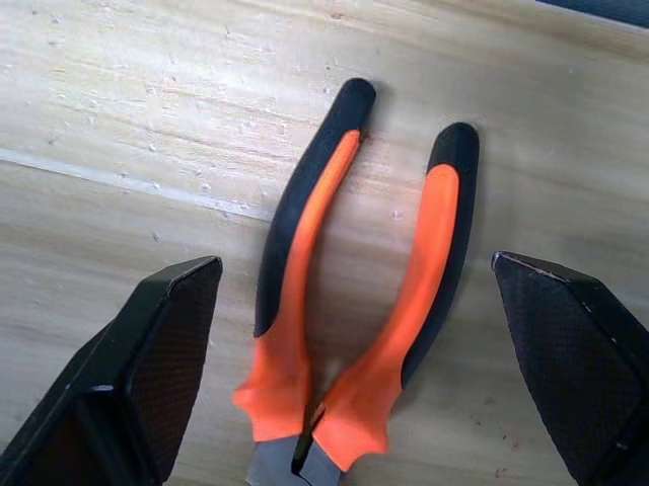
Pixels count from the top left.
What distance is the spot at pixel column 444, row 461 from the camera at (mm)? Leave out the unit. 121
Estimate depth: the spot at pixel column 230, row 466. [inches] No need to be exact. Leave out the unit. 5
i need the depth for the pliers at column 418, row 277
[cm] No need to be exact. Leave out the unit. 11
